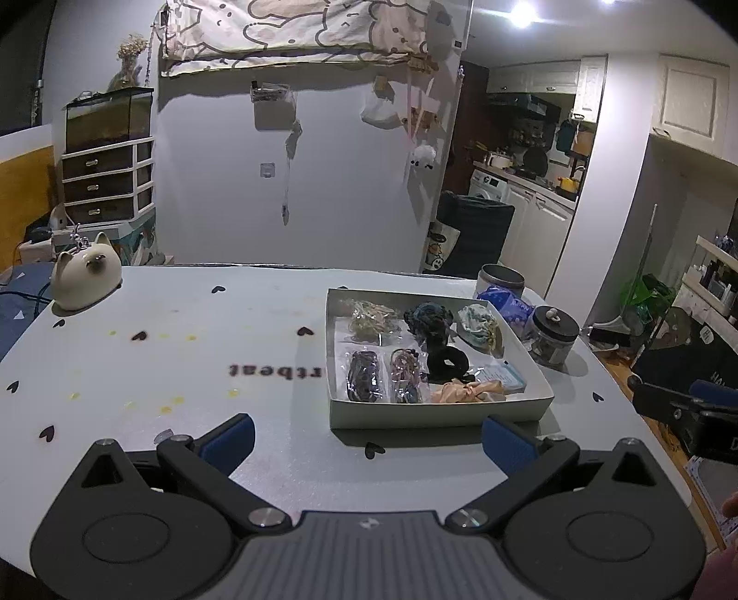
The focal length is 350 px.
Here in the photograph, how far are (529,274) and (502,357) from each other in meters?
2.05

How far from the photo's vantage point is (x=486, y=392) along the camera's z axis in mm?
451

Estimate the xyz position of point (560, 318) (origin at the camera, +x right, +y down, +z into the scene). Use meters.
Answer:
(0.364, -0.036, 0.578)

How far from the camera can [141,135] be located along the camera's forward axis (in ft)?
2.90

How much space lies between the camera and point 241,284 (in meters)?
0.68

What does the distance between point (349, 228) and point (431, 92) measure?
644 millimetres

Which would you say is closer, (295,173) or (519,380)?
(519,380)

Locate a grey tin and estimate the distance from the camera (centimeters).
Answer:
[501, 279], 72.2 centimeters

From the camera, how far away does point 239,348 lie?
1.685 feet

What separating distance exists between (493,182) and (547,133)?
30.54 inches

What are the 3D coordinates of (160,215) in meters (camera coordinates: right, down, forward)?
(-0.855, -0.503, 1.167)

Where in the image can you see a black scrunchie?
(445, 363)

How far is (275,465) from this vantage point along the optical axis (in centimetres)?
36.1

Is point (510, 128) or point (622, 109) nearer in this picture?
point (622, 109)

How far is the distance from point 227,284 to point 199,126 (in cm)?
82.4

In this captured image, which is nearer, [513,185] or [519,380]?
[519,380]

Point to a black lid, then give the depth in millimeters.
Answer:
[554,335], 552 millimeters

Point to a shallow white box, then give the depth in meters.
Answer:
(443, 411), 0.411 meters

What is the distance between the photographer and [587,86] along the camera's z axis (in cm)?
141.4

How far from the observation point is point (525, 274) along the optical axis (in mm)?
2371

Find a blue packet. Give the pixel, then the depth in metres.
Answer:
[508,303], 0.652 metres

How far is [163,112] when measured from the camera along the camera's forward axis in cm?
92.3
